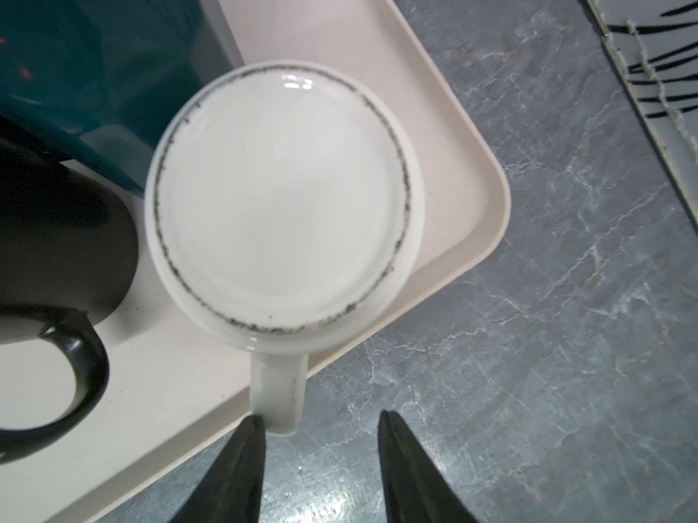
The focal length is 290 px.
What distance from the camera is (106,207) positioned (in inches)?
5.15

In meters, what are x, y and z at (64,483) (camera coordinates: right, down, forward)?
(-0.149, 0.108, 0.139)

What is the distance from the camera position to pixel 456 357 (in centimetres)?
16.5

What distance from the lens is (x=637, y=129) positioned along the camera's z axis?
184mm

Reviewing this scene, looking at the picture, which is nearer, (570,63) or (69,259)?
(69,259)

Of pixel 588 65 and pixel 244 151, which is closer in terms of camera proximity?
pixel 244 151

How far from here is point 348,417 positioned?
157 mm

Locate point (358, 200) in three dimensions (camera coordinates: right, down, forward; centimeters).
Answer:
(0.2, -1.5, 7.6)

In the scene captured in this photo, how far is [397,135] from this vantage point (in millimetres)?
81

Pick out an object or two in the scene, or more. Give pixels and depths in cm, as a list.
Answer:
- teal mug [69,68]: 6.5 cm
- tray [468,181]: 17.0 cm
- white mug [283,194]: 7.4 cm
- black mug [1,253]: 8.2 cm

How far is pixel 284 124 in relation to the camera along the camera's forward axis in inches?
3.07

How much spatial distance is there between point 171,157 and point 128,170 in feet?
0.120

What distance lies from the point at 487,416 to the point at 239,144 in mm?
172

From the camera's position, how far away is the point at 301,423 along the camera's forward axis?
0.507ft

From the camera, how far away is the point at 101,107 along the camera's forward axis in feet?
0.246

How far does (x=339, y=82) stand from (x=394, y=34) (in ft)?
0.390

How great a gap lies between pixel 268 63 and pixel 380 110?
35 millimetres

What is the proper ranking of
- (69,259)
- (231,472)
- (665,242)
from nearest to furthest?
(231,472) < (69,259) < (665,242)
